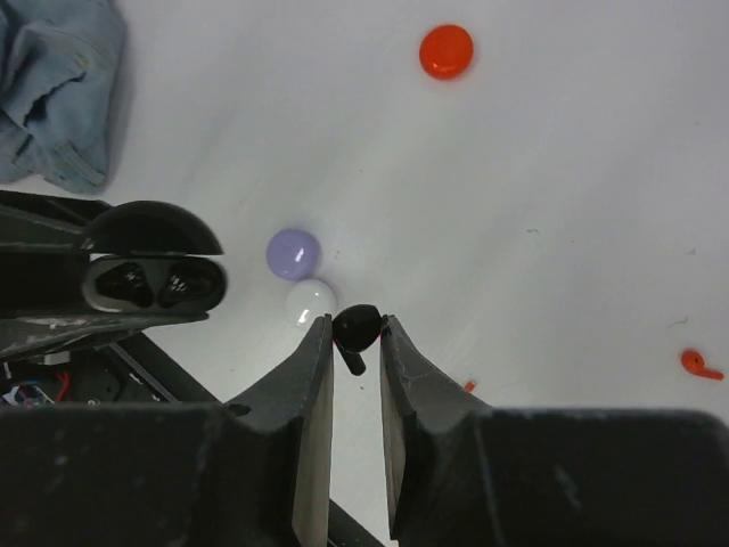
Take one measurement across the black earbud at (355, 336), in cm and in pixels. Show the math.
Real span ≈ 1.4 cm
Endpoints: (333, 327), (372, 343)
Span in pixels = sqrt((372 - 333)^2 + (343 - 327)^2) = 42 px
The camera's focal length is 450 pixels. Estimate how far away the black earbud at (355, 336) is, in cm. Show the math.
Depth = focal length * real span / span in pixels = 450 * 1.4 / 42 = 15.0 cm
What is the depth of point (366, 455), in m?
0.41
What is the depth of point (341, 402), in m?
0.41
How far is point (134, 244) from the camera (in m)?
0.15
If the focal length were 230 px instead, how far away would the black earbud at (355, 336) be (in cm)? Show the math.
Depth = focal length * real span / span in pixels = 230 * 1.4 / 42 = 7.7 cm
